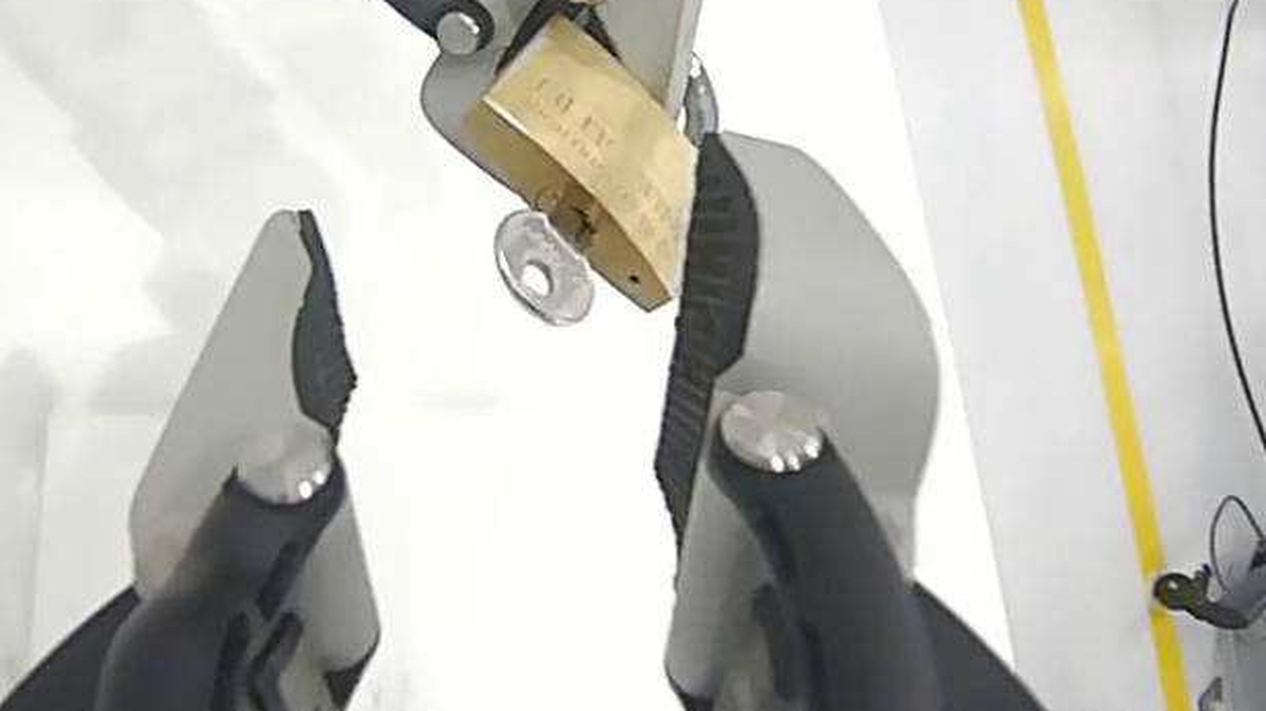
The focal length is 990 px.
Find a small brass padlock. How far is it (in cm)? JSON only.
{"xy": [588, 146], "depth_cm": 16.0}
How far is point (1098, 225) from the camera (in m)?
1.980
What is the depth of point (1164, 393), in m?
2.031
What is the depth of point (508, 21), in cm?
17.2
